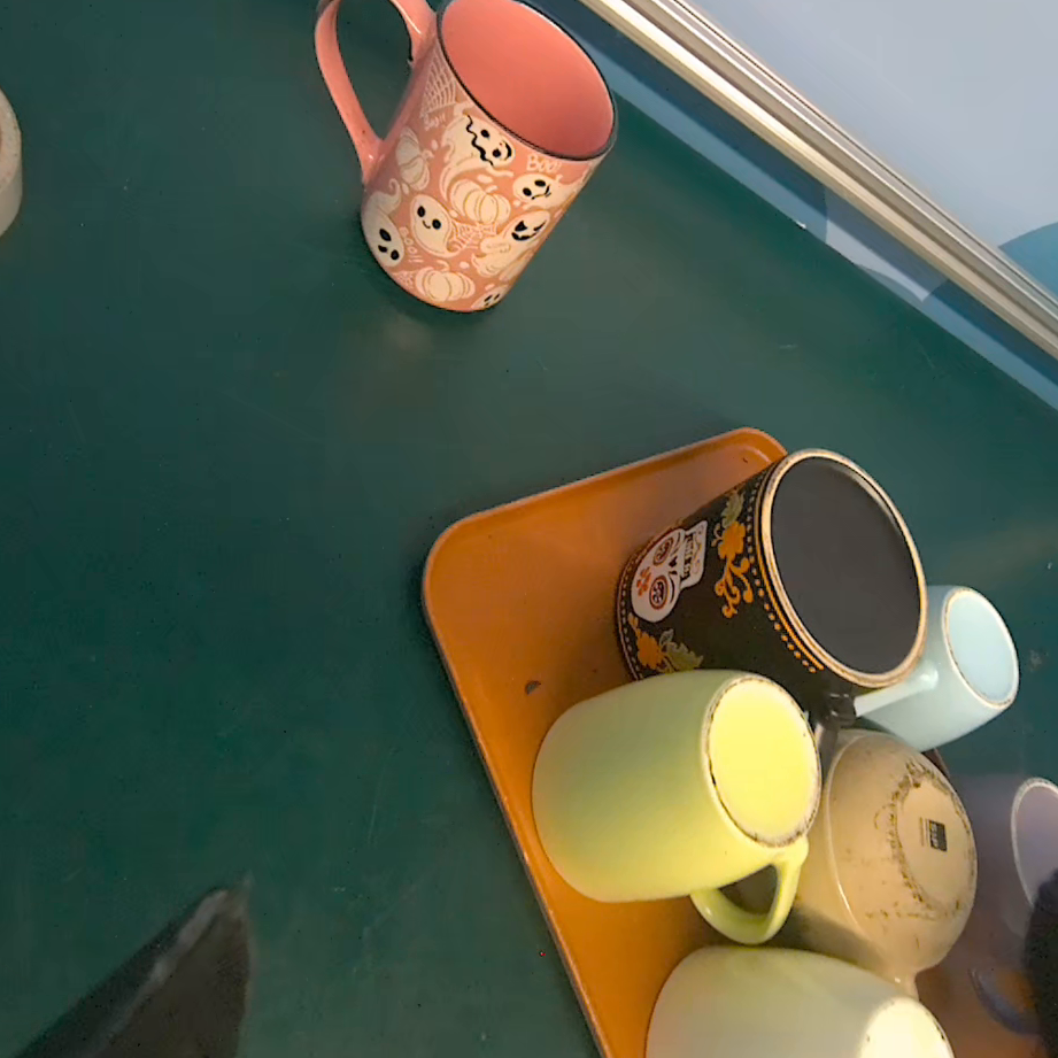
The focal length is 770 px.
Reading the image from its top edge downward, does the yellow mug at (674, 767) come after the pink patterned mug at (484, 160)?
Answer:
yes
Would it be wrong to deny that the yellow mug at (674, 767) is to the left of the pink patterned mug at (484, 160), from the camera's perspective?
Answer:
no
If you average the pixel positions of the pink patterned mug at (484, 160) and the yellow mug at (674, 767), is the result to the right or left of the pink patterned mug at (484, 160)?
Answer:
right
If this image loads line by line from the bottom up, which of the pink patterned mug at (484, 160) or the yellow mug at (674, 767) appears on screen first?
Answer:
the yellow mug
